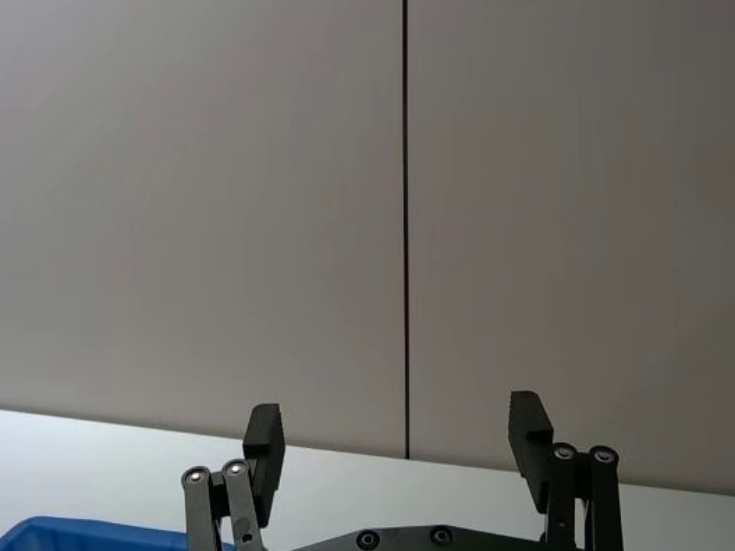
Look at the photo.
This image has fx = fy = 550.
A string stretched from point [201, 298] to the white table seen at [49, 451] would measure 24.7 cm.
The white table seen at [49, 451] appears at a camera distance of 61.8 cm.
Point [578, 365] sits 52.0 cm from the camera.
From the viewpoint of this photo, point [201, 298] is 60.5 cm away.
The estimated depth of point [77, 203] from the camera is 60.7 cm.
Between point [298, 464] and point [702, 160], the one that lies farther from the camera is point [298, 464].
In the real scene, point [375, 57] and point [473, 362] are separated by 30.4 cm, point to point.
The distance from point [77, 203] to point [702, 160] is 61.7 cm.
